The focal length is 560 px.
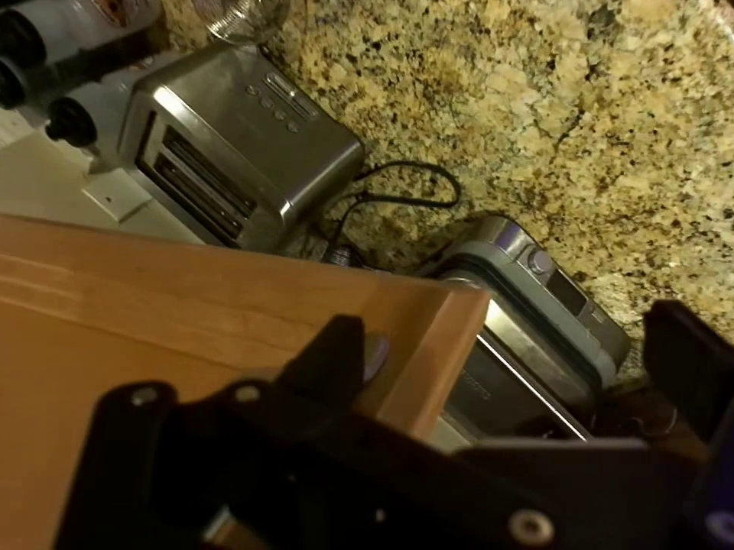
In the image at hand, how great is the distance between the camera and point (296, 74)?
2.635 feet

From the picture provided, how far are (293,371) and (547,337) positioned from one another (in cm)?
67.5

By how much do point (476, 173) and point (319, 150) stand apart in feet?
0.709

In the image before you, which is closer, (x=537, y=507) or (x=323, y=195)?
(x=537, y=507)

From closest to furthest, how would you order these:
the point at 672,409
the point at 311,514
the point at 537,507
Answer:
the point at 537,507, the point at 311,514, the point at 672,409

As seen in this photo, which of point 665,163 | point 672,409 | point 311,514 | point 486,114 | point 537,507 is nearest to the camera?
point 537,507

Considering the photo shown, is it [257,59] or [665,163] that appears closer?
[665,163]

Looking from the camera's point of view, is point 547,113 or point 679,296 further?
point 679,296

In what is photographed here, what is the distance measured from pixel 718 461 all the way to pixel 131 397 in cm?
10.0

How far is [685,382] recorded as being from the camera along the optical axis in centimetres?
13.6

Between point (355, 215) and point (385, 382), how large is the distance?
76.4 centimetres

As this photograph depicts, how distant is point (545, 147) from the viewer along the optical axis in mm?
690

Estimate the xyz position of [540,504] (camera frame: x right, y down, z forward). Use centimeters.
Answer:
(2.3, 3.0, 7.2)

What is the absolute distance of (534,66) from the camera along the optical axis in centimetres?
63.9

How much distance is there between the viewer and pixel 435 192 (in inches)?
31.85

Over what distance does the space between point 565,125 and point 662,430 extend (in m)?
0.434

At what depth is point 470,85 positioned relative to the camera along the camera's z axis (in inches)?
27.08

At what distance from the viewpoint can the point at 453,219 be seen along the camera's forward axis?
2.704ft

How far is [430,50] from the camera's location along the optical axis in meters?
0.686

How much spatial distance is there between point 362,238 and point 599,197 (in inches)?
15.25

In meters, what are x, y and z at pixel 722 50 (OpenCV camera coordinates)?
(0.353, -0.224, 0.542)

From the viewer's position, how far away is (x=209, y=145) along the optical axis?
688mm

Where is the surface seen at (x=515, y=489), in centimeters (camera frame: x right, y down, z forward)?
(2.0, 2.9, 7.5)
